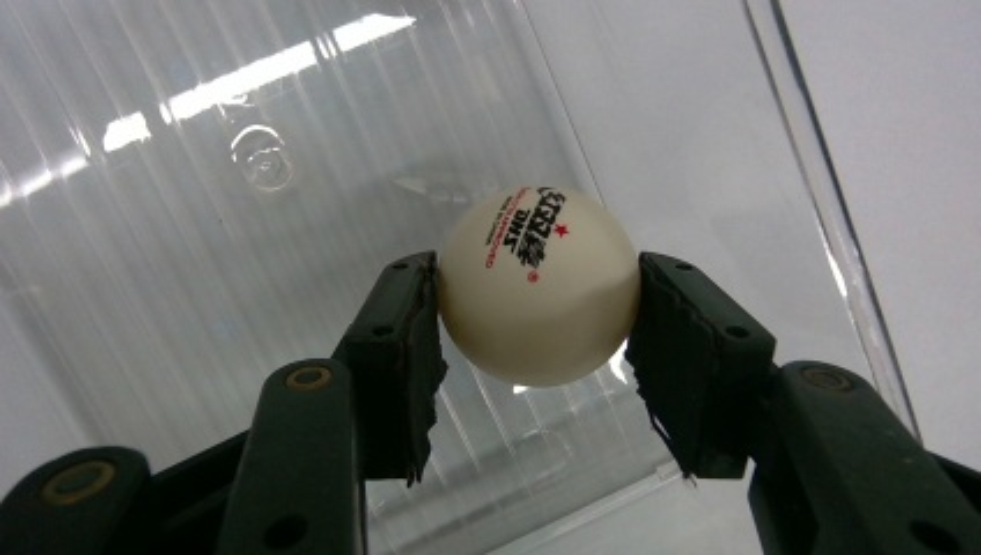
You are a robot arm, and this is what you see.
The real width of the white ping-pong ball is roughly 38 mm.
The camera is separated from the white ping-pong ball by 89 mm.
